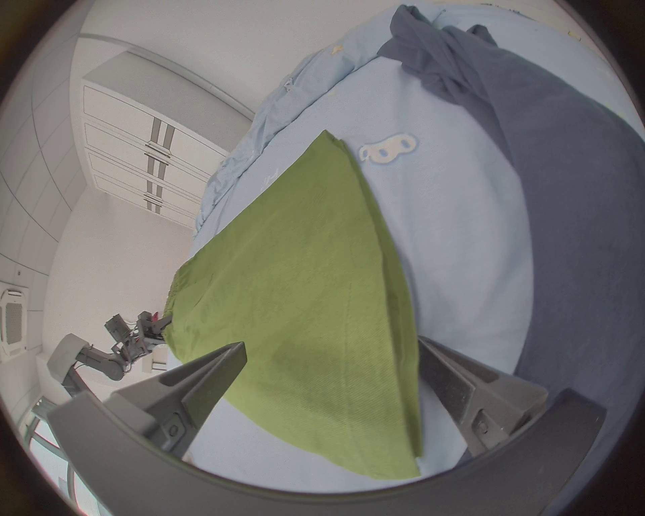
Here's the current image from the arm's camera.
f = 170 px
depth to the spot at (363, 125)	16 cm.
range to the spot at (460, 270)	7 cm.
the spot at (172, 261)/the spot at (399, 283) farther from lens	The spot at (172, 261).
